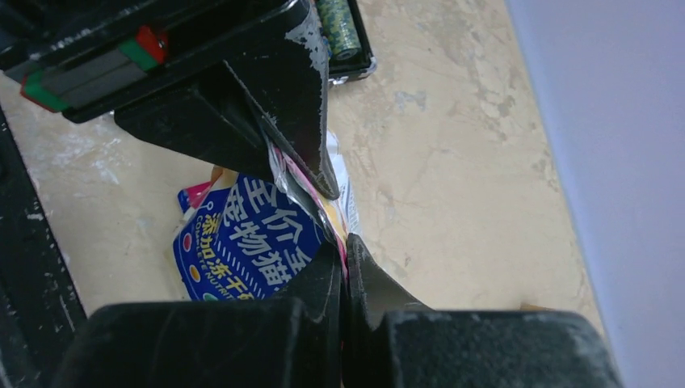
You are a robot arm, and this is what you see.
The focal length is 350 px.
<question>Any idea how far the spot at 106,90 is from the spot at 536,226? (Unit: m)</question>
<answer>About 0.636 metres</answer>
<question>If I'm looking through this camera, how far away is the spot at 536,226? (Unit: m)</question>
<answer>About 0.589 metres</answer>
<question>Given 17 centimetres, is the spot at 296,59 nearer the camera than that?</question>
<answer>Yes</answer>
